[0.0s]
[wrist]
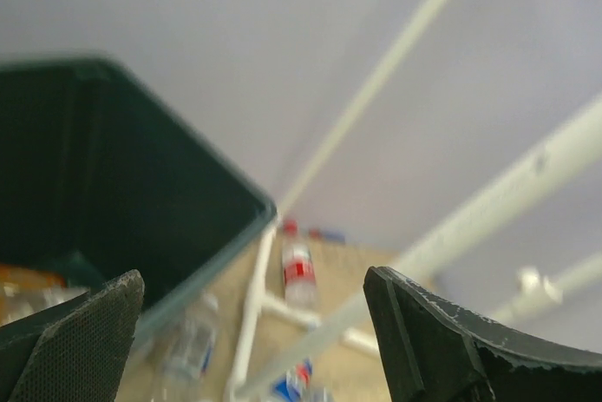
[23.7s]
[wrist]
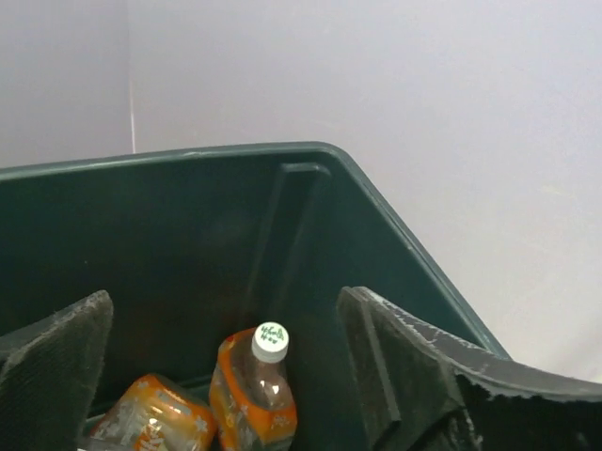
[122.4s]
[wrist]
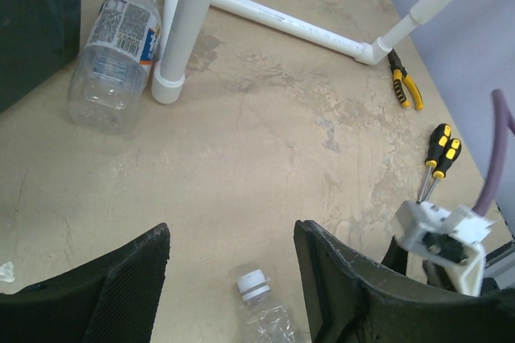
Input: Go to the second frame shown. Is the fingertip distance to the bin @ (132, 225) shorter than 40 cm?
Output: yep
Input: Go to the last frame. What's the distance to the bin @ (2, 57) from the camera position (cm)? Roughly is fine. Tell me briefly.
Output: The camera depth at the bin @ (2, 57) is 24 cm.
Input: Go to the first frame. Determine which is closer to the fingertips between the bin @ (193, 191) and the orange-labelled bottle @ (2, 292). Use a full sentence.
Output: Of the bin @ (193, 191) and the orange-labelled bottle @ (2, 292), the one closer to the gripper's fingertips is the bin.
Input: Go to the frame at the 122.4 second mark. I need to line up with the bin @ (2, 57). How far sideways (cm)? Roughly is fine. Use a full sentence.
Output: Taken left-right from the claw, the bin @ (2, 57) is located 19 cm to the left.
